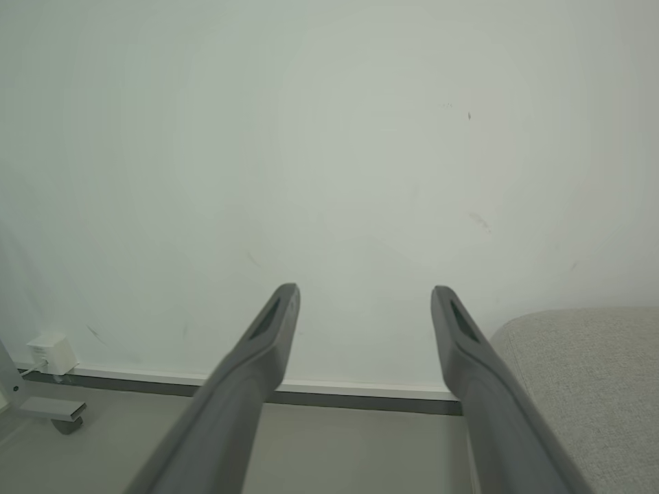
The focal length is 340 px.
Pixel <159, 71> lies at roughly 57.4 cm from the camera.
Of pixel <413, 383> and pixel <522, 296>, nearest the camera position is pixel <522, 296>.
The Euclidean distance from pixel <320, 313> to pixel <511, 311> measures 35.8 cm.
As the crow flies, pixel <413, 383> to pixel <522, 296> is 28.5 cm.
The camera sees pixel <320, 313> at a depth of 66.8 cm.
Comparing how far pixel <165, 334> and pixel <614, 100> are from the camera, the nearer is pixel <614, 100>.
